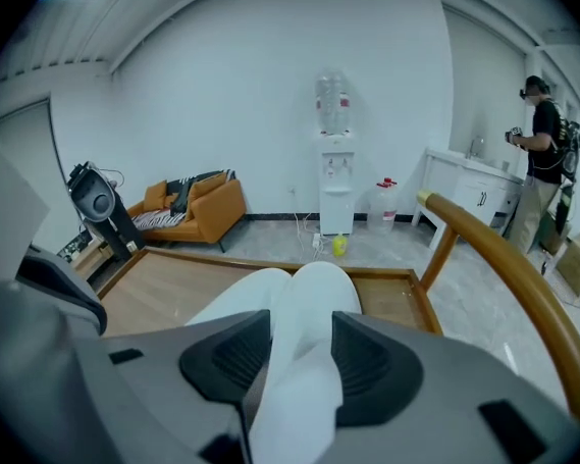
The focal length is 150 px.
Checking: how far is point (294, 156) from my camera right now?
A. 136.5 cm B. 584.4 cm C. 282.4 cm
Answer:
A.
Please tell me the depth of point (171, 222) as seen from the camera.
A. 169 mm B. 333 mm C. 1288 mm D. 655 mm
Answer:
C.
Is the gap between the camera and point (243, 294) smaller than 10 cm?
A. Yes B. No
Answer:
B.
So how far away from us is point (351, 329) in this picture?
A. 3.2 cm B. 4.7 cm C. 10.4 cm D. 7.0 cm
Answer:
D.
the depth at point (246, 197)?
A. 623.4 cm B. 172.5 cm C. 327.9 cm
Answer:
B.
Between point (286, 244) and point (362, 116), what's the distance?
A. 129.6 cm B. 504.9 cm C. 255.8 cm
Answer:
A.
